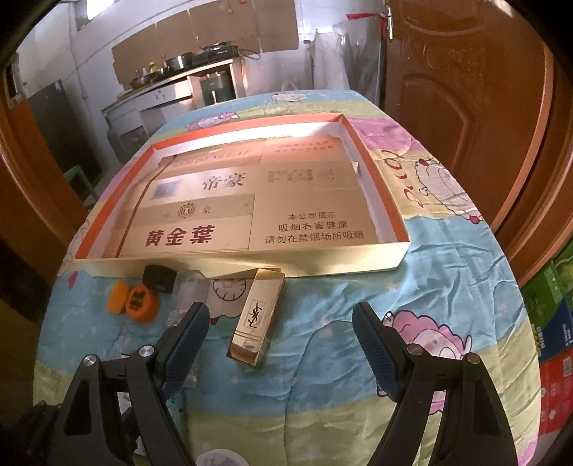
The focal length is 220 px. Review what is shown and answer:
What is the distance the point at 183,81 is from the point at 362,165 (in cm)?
165.3

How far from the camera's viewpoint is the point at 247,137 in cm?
28.8

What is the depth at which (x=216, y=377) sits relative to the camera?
0.115 metres

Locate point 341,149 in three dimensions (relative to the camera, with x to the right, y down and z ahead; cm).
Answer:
(7.2, -11.7, 24.4)

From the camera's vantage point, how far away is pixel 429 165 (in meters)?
0.225

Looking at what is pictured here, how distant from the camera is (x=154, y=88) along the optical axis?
1111mm

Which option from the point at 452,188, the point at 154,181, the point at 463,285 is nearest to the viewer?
the point at 463,285

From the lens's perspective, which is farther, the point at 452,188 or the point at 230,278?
the point at 452,188

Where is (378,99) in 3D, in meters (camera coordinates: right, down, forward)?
(0.530, -0.807, 0.944)

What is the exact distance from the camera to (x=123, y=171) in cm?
32.3

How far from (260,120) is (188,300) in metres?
0.250

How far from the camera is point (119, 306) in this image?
0.463ft

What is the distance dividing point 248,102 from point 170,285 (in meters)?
0.489

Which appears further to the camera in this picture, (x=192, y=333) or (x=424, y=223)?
(x=424, y=223)

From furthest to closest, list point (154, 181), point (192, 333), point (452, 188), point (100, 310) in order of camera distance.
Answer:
point (154, 181), point (452, 188), point (100, 310), point (192, 333)

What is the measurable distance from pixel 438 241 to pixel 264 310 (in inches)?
6.02

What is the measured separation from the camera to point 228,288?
15.2 cm

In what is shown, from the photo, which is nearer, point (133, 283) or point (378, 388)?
point (378, 388)

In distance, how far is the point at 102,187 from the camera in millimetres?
1729

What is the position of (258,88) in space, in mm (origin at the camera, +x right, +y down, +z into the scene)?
(-215, -1414, 1626)

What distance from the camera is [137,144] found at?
1537mm

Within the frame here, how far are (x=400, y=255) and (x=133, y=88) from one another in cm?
209.3

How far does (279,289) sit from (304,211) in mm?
82
